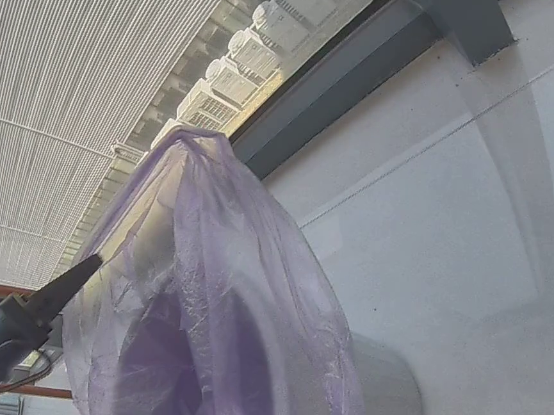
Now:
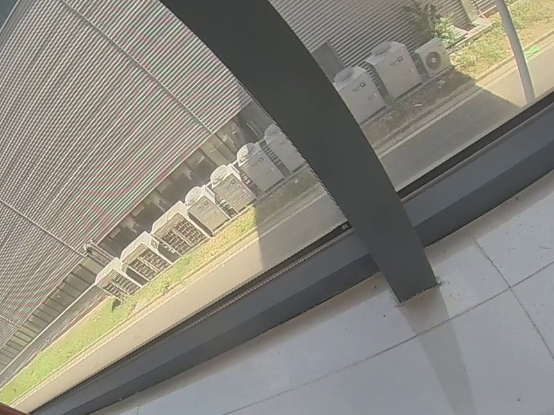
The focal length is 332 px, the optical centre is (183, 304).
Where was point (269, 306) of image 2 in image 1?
[312, 101]
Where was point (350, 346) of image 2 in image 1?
[422, 127]
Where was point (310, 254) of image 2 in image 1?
[350, 34]
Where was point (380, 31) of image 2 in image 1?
out of view
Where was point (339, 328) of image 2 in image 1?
[403, 110]
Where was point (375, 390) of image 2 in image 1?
[464, 171]
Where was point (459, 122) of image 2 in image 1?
out of view
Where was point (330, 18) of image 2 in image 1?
out of view
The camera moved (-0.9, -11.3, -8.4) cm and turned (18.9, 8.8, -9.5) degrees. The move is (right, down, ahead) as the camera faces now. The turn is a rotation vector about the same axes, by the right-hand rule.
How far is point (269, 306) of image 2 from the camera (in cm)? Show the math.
Same point in image 1: (312, 101)
Lens distortion: too large to triangulate
Depth by eye: about 58.8 cm
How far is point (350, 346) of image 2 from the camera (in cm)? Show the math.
Same point in image 1: (422, 127)
Lens distortion: too large to triangulate
Depth by eye: about 48.3 cm
